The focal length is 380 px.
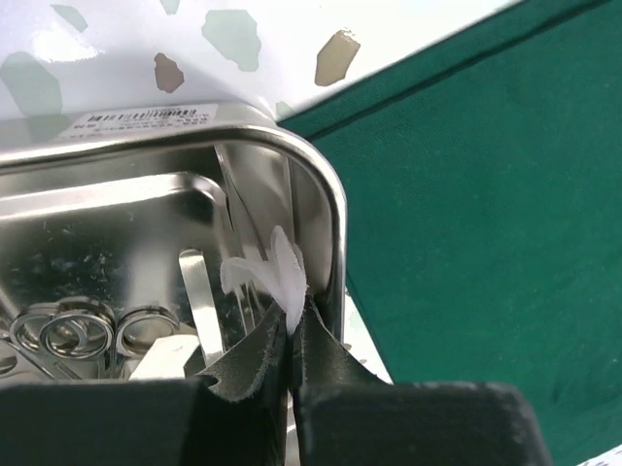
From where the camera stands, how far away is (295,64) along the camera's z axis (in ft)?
0.402

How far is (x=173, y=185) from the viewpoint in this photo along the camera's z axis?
0.135 metres

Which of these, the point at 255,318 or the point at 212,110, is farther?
the point at 255,318

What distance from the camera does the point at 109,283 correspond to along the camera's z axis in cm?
15.1

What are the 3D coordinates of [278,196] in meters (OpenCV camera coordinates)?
(-0.015, -0.015, 0.145)

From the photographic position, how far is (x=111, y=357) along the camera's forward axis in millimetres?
168

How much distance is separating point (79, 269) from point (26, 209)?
0.029m

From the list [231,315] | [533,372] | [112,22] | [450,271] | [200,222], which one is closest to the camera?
[112,22]

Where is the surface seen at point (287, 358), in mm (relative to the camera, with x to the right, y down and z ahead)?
(-7, 30, 92)

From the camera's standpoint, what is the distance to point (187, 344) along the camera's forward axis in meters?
0.173

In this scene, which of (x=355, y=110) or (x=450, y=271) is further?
(x=450, y=271)

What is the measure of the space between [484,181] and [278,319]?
0.116 m

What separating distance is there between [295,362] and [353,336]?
137 mm

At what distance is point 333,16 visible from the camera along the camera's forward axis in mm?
117

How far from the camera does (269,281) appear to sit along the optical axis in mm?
135

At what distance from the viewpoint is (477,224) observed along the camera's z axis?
186 millimetres

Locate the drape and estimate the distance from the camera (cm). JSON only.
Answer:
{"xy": [486, 214], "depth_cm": 18.4}

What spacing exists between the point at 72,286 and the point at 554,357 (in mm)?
332
